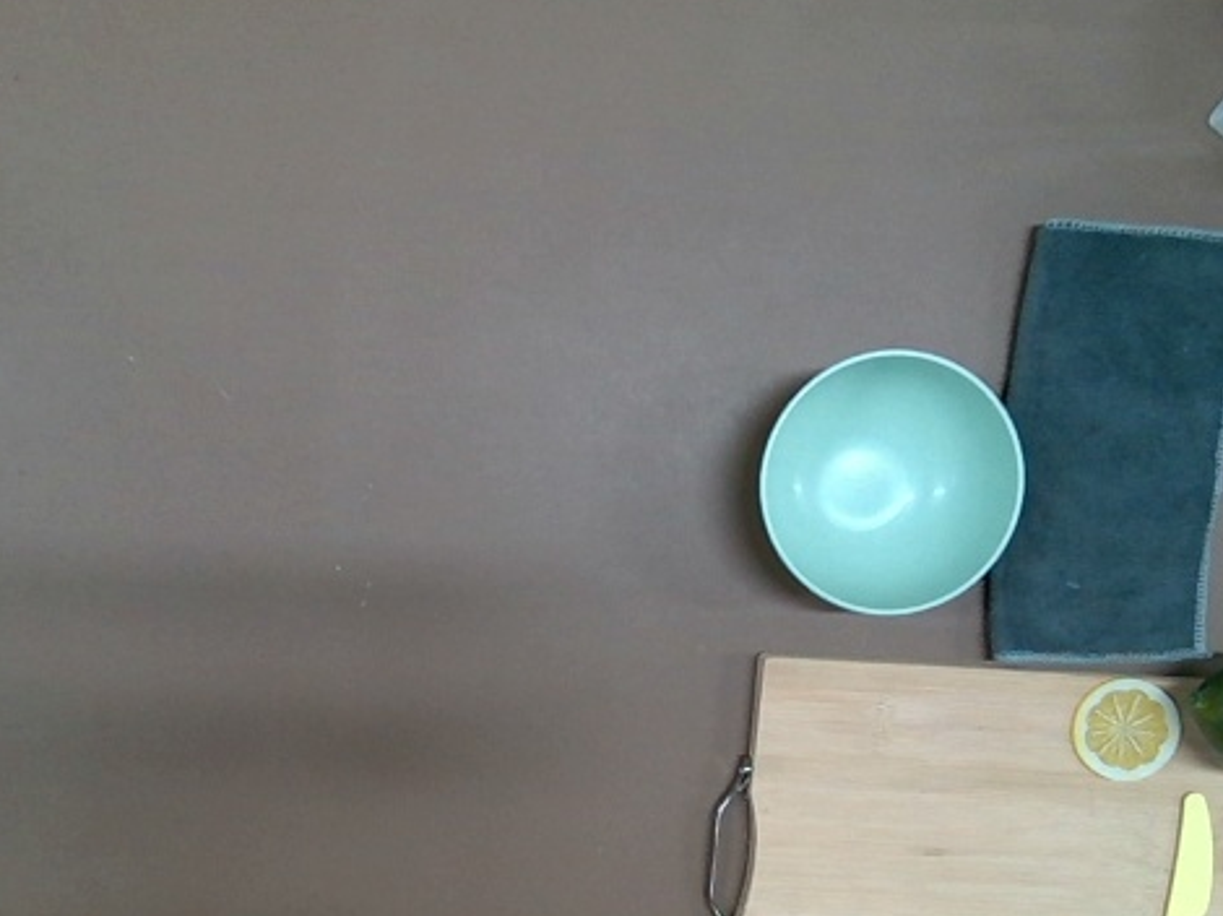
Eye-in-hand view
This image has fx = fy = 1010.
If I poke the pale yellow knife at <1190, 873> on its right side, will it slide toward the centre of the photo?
Yes
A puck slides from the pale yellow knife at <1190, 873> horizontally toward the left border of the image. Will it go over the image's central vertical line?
Yes
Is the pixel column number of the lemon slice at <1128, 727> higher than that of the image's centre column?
Yes
